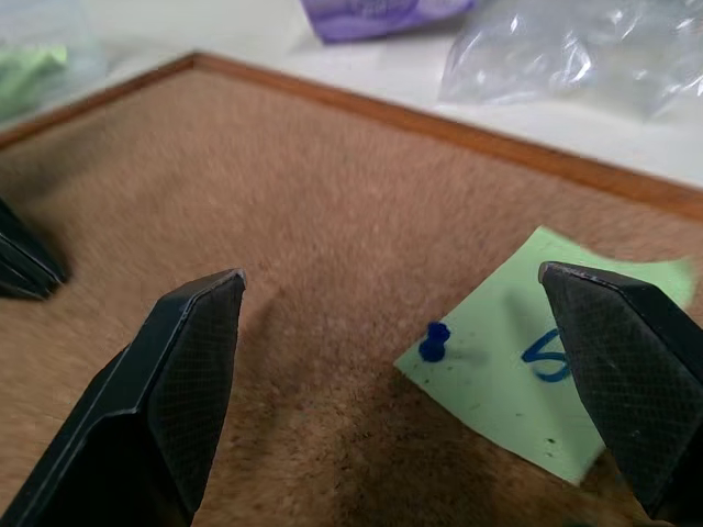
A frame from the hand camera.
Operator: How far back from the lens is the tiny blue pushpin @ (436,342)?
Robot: Around 12.3 cm.
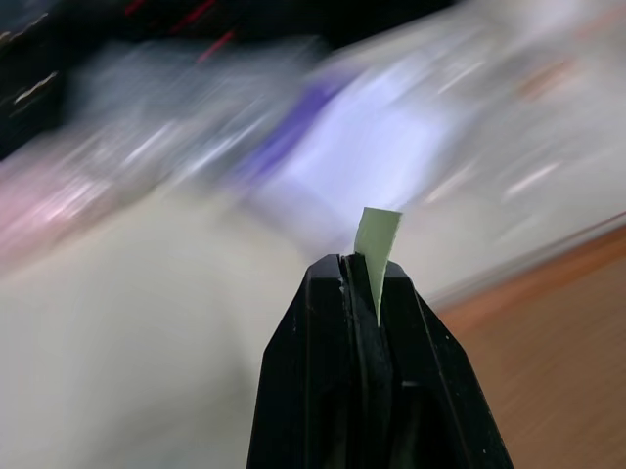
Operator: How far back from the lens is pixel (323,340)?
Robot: Around 6.3 cm.
